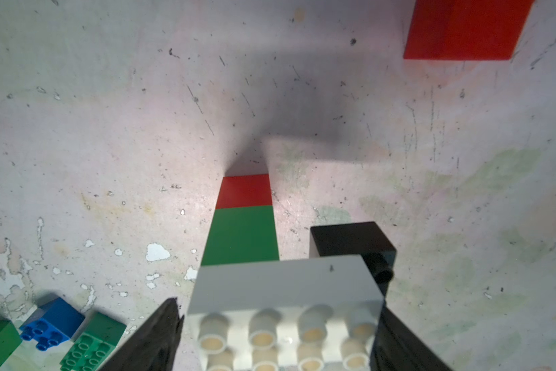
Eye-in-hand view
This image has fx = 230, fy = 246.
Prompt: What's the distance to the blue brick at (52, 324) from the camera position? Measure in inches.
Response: 7.9 in

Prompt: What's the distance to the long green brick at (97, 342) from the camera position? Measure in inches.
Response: 8.3 in

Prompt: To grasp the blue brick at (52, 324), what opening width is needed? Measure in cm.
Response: 4.1 cm

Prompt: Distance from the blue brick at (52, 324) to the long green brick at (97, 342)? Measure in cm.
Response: 4.1 cm

